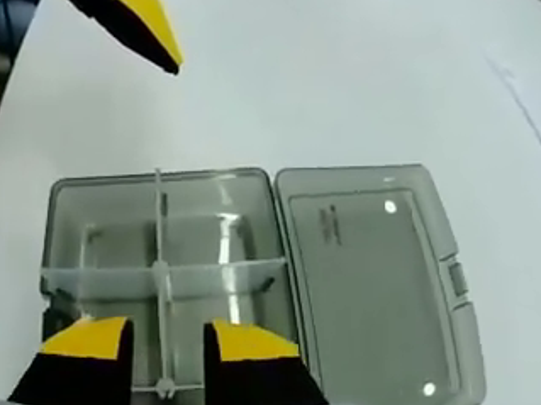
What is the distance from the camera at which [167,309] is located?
0.184 metres

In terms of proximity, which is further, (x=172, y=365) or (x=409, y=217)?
(x=409, y=217)

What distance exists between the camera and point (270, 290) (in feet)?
0.610

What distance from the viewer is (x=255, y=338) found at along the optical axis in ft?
0.333

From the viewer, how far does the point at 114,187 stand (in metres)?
0.171

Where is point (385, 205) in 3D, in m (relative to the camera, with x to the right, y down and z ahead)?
(0.073, 0.003, 0.219)

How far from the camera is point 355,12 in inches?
14.73

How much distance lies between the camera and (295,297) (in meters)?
0.163

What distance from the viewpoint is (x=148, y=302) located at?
7.34 inches

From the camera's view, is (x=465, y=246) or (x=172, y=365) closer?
(x=172, y=365)

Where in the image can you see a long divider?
(160,239)

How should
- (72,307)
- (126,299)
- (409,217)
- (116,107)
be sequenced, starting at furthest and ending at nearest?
(116,107), (409,217), (126,299), (72,307)

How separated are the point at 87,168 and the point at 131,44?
0.107 metres

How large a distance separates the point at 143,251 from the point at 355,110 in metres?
0.200

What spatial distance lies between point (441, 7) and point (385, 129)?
324mm

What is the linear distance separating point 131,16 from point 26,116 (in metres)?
0.160

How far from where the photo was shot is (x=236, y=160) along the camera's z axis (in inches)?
9.59

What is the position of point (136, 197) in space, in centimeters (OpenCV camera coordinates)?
(-7.1, -0.2, 18.3)
